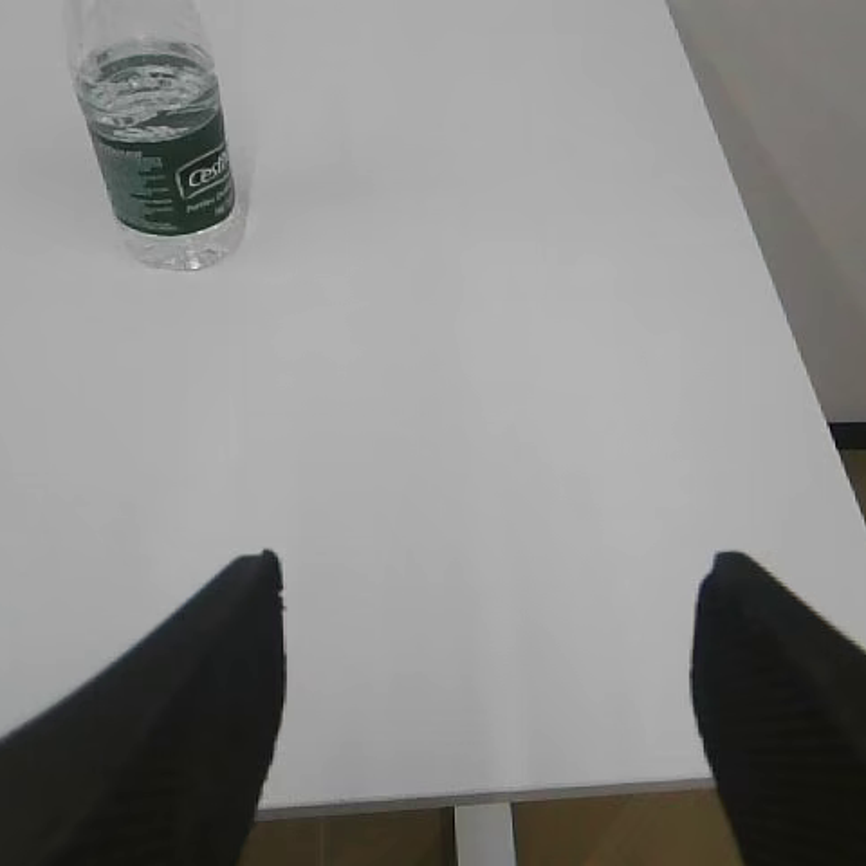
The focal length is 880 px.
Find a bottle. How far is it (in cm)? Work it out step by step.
Pixel: (156, 141)
Edges: (92, 146), (224, 110)
Span in the image = √((224 − 92)² + (146 − 110)²) = 137 px
Real span ≈ 6.0 cm
Distance = focal length × real span / span in the image = 880 × 6.0 / 137 = 38.5 cm
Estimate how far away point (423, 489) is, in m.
0.389
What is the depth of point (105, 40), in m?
0.372
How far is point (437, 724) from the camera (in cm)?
32.9
